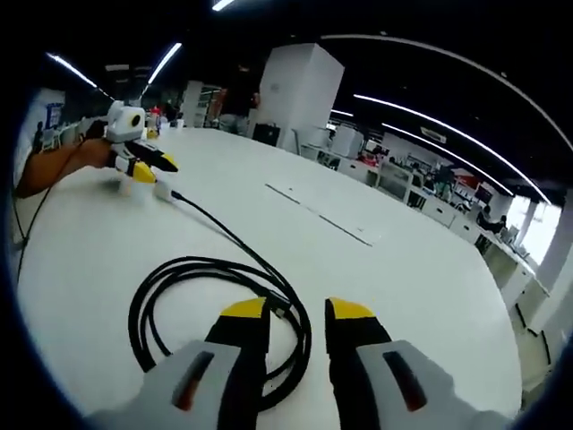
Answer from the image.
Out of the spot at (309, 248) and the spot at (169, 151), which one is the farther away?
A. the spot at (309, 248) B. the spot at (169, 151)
B

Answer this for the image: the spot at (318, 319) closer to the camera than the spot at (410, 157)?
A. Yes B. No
A

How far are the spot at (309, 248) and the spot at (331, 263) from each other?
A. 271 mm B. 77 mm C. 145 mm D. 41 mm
D

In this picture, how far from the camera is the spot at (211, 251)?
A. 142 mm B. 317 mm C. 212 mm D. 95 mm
C

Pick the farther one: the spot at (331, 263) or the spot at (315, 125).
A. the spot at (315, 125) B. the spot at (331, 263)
A

